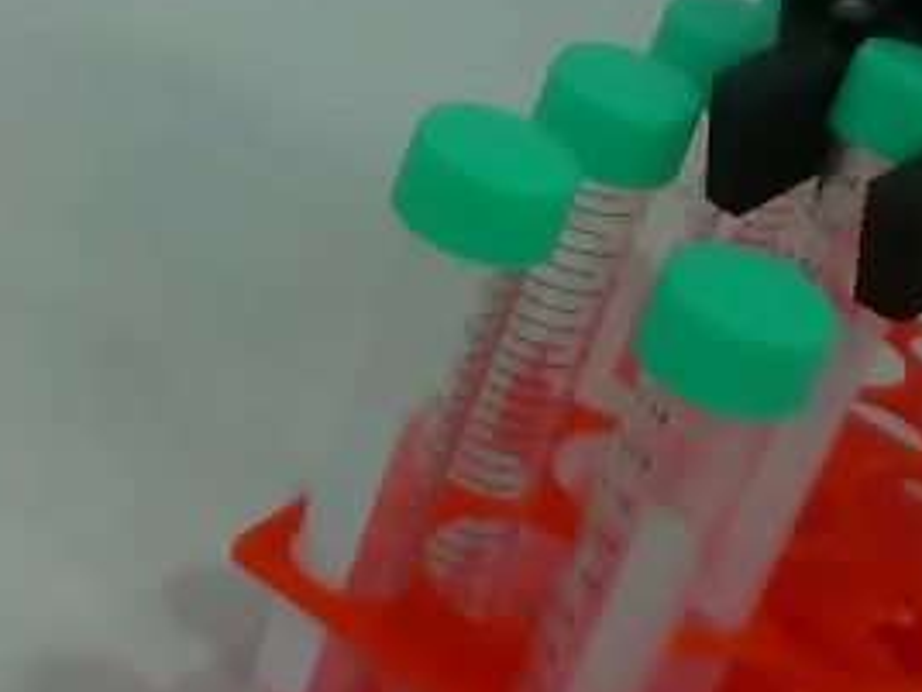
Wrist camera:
If I'm looking through this camera, how far away is the test tube located at (486, 180)? A rough figure will do. about 247 millimetres
Planning a pinch grasp on the green screw cap located at (741, 328): how wide is it? A rough figure will do. about 20 millimetres
The test tube located at (486, 180) is how far from the green screw cap located at (741, 328)? A rough figure will do. about 35 millimetres
